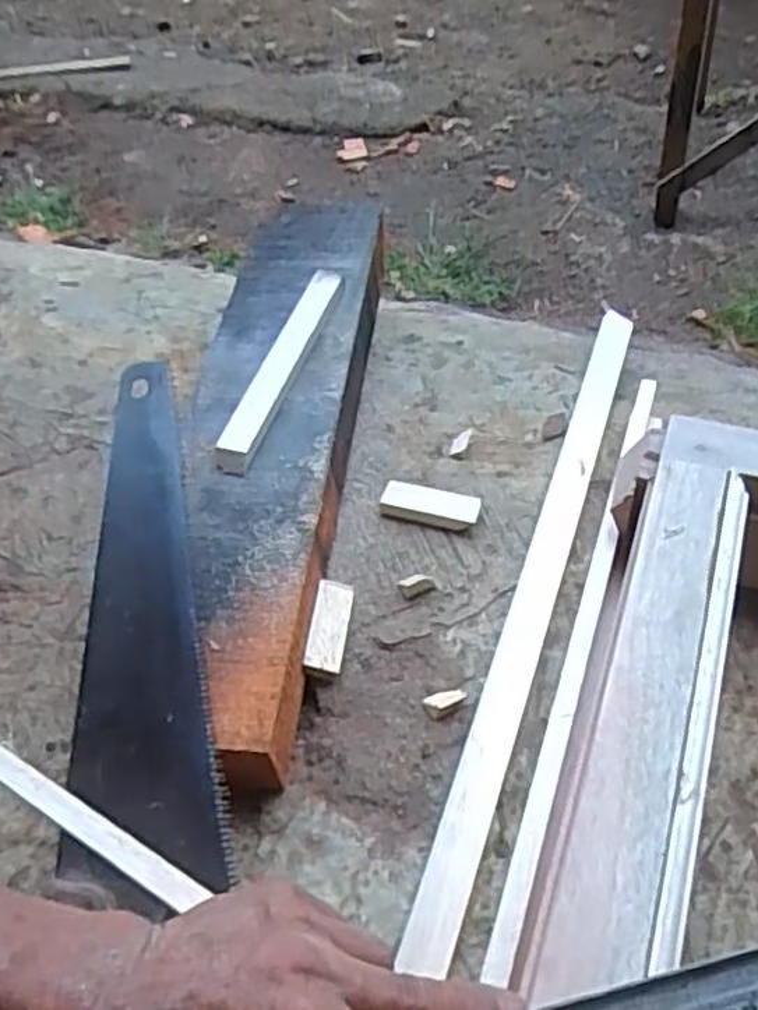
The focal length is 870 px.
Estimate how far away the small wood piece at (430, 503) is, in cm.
68.7
